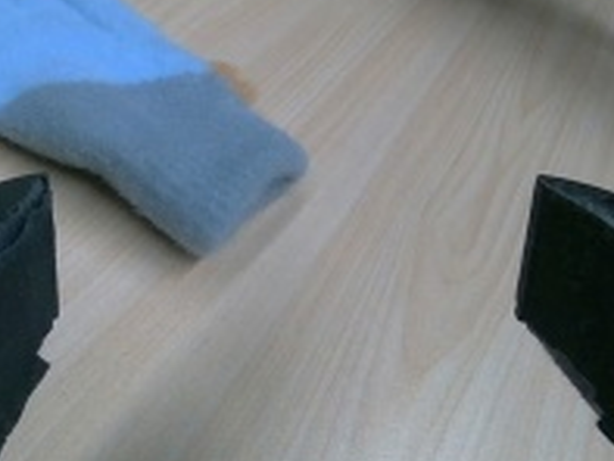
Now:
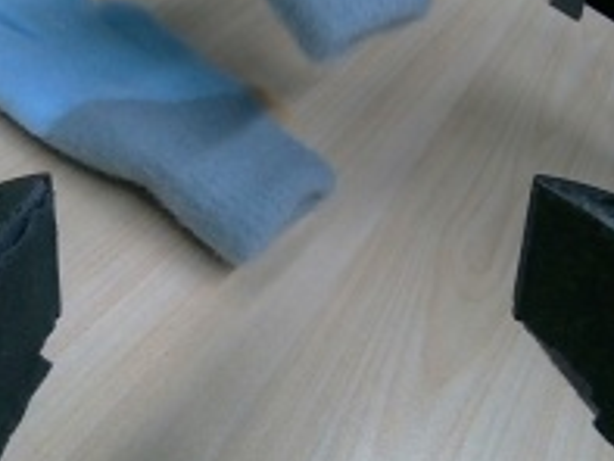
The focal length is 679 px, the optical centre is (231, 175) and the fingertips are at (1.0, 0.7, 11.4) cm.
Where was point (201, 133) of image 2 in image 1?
[161, 115]
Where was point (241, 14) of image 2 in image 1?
out of view
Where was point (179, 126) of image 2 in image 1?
[138, 109]
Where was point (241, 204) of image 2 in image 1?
[203, 190]
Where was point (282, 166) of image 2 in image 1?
[248, 149]
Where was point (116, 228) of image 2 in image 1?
[71, 221]
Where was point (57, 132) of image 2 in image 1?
[5, 119]
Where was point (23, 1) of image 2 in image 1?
out of view
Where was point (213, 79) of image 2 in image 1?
[177, 58]
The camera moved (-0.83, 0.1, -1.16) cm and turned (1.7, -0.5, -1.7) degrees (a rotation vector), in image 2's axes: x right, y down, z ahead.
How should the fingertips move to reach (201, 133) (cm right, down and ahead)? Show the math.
In image 1: (161, 115)
Lens distortion: small
Corrected for the turn = (161, 115) rotated by (-1.7, 0.5, 1.7) degrees = (169, 133)
Parallax in x = 169 − 201 = -32 px
Pixels from centre = 169 − 231 = -62 px
Depth = (focal length × move right − pixels from centre × move ahead) ÷ parallax = (679 × (-0.83) − (-62) × (-1.16)) ÷ (-32) = (-563.57 − 71.92) ÷ (-32) = -635.49 ÷ (-32) = 19.9 cm
Right of the camera = (x − centre x) × depth ÷ focal length = (201 − 231) × 19.9 ÷ 679 = -0.9 cm
Down from the camera = (y − centre y) × depth ÷ focal length = (133 − 175) × 19.9 ÷ 679 = -1.2 cm
Offset = (right, down, depth) − fingertips = (-0.9, -1.2, 19.9) − (1.0, 0.7, 11.4) = (-1.9, -1.9, 8.5) cm
Between the fingers? no
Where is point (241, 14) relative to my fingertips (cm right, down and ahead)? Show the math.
In image 1: out of view, so can't triangulate
Depth ≈ 28.0 cm
Right of the camera = (x − centre x) × depth ÷ focal length = (241 − 231) × 28.0 ÷ 679 = 0.4 cm
Down from the camera = (y − centre y) × depth ÷ focal length = (14 − 175) × 28.0 ÷ 679 = -6.6 cm
Offset = (right, down, depth) − fingertips = (0.4, -6.6, 28.0) − (1.0, 0.7, 11.4) = (-0.6, -7.3, 16.6) cm
Between the fingers? no
